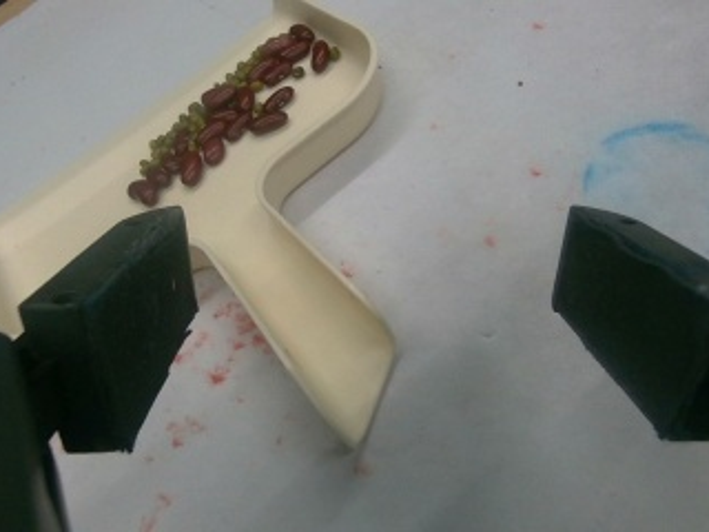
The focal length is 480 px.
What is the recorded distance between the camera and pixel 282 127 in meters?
0.20

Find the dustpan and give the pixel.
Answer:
(244,209)

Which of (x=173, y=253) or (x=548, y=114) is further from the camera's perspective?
(x=548, y=114)

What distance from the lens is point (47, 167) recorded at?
22.8cm

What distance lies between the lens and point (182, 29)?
0.847 feet

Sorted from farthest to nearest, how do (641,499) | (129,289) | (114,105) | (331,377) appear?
(114,105) > (331,377) > (641,499) > (129,289)

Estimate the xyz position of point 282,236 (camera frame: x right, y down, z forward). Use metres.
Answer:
(-0.025, -0.010, 0.169)

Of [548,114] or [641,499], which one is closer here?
[641,499]

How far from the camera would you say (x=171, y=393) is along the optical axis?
5.91 inches

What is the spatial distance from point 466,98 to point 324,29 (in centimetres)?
7.3

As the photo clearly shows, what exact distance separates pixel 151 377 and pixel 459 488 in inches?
3.04

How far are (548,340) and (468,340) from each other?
21mm

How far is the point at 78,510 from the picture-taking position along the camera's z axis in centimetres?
13.9

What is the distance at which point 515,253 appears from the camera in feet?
0.47

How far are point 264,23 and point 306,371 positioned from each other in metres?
0.18

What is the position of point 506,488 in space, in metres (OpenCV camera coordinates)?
(0.036, 0.053, 0.114)

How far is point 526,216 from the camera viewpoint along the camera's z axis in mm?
148

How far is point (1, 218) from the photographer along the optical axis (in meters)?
0.21
